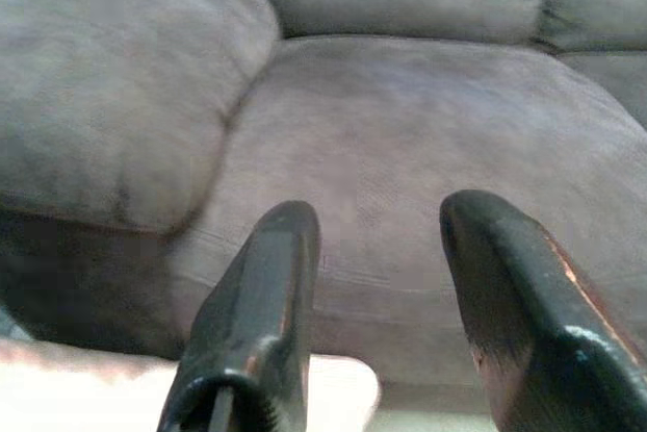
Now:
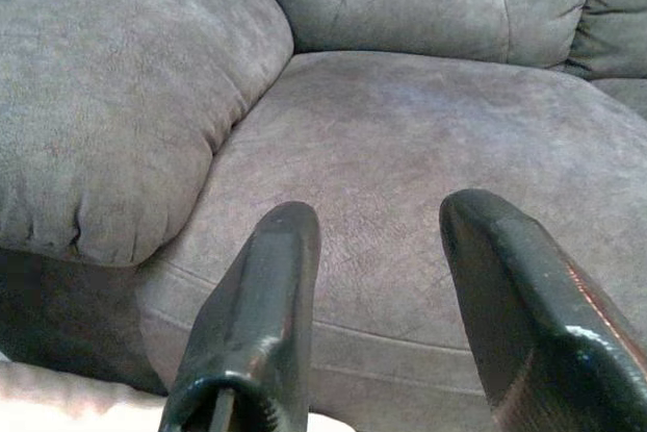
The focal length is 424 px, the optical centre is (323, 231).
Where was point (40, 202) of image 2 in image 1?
[91, 172]
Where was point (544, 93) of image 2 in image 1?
[516, 67]
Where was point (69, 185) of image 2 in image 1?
[116, 157]
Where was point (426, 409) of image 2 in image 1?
[430, 347]
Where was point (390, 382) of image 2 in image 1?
[398, 324]
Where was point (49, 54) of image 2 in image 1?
[85, 42]
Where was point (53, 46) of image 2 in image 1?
[88, 34]
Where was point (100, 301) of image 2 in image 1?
[130, 270]
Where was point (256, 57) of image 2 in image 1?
[250, 42]
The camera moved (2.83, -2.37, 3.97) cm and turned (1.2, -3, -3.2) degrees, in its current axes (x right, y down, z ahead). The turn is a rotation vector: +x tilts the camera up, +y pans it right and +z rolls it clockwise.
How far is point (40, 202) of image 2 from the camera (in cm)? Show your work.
In image 1: (91, 172)
Lens distortion: small
Without the rotation = (91, 172) rotated by (-1.2, 3, 3.2) degrees = (123, 171)
Parallax in x = 123 - 40 = 83 px
Pixels from centre = 123 - 323 = -200 px
Depth = (focal length * move right - pixels from centre * move ahead) / parallax = (424 * 2.83 - (-200) * 3.97) / 83 = (1199.92 - (-794)) / 83 = 1993.92 / 83 = 24.0 cm
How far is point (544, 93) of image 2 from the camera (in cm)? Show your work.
In image 1: (516, 67)
Lens distortion: small
Without the rotation = (516, 67) rotated by (-1.2, 3, 3.2) degrees = (551, 85)
Parallax in y = 85 - 93 = -8 px, too small to triangulate
Depth by eye ~ 50.1 cm
